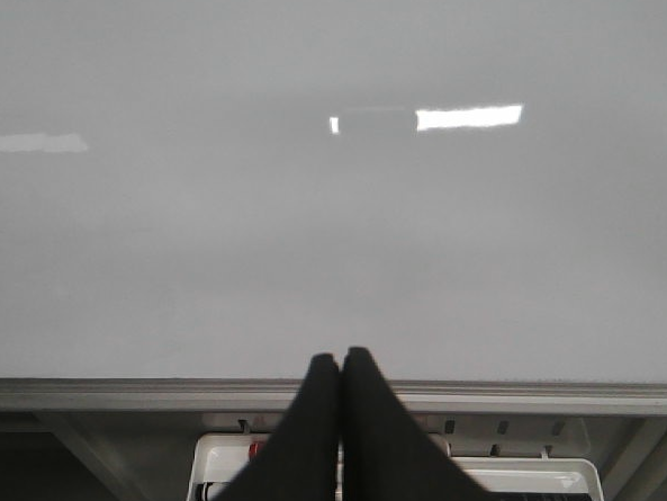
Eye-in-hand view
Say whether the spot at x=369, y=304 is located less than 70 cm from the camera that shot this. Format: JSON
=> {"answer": true}
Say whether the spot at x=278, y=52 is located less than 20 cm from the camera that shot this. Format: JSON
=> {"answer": false}
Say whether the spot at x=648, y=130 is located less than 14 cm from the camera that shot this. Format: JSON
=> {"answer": false}
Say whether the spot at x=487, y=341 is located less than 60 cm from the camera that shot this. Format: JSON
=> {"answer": true}
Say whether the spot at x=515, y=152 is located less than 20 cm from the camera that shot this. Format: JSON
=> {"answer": false}
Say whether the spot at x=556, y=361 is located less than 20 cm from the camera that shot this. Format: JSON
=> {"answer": false}
